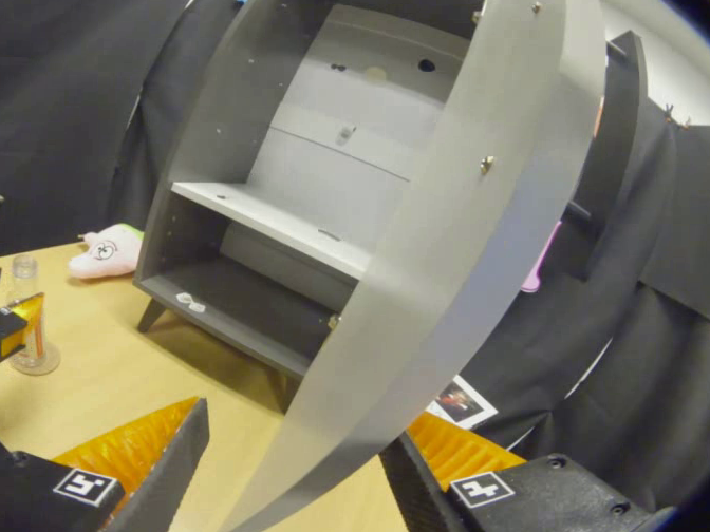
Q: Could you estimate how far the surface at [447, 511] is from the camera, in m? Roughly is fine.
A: around 0.07 metres
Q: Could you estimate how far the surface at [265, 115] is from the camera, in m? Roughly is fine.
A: around 0.65 metres
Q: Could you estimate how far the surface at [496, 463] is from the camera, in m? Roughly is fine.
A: around 0.09 metres
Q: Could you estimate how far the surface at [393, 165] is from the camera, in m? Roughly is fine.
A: around 0.70 metres
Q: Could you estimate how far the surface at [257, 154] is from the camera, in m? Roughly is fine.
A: around 0.71 metres
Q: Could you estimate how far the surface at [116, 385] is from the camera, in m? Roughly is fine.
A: around 0.39 metres
